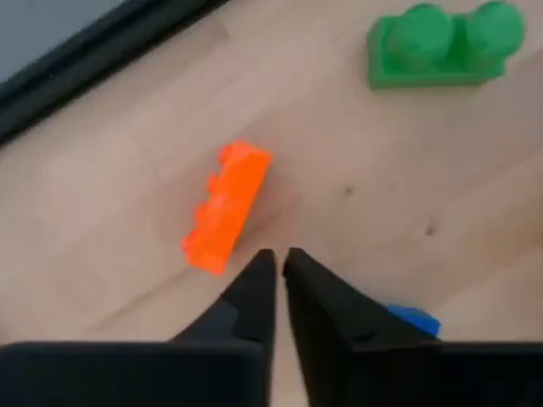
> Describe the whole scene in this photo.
A few brightly coloured toy building bricks lie on a light wooden surface: an orange one near the middle, a green one at the top right and a blue one partly hidden near the bottom. Black gripper fingers reach in from the bottom edge. A grey object with a black edge fills the top left corner.
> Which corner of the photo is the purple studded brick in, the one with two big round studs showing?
The brick with two big round studs is green, not purple, and it's in the top right corner.
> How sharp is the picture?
Rather blurry
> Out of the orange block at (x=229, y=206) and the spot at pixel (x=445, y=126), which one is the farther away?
I'd go with the spot at pixel (x=445, y=126).
